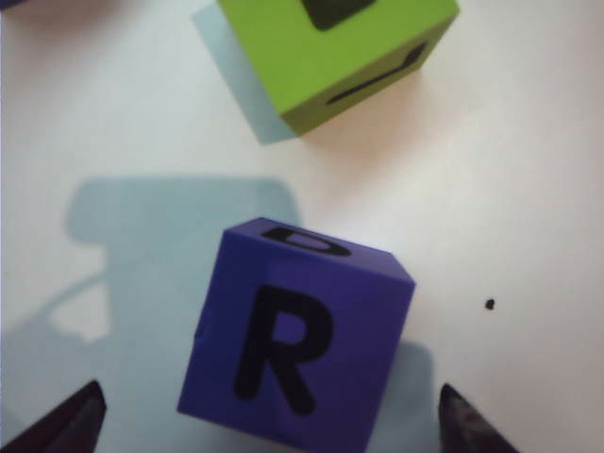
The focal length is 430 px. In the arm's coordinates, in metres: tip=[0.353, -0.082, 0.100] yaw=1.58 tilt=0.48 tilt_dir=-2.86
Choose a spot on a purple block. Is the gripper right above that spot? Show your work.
Purple block: pixel (297, 334)
Spot straight below the gripper: (285, 366)
Error right in the image ≈ 0.003 m
Error up in the image ≈ 0.009 m
Image right, in the arm's axes = (cos(yaw), sin(yaw)) = (cos(1.58), sin(1.58)) = (-0.009, 1.000)
Image up, in the arm's axes = (-sin(yaw), cos(yaw)) = (-1.000, -0.009)
Move = error right × image right + error up × image up = 0.003 × (-0.009, 1.000) + 0.009 × (-1.000, -0.009) = (-0.009, 0.003) m
New position = tip + move = (0.353, -0.082) + (-0.009, 0.003) = (0.344, -0.079) m
Distance to move = √((-0.009)² + 0.003²) = 0.009 m
Lined up (within 0.02 m)? 0.009 < 0.02, so yes
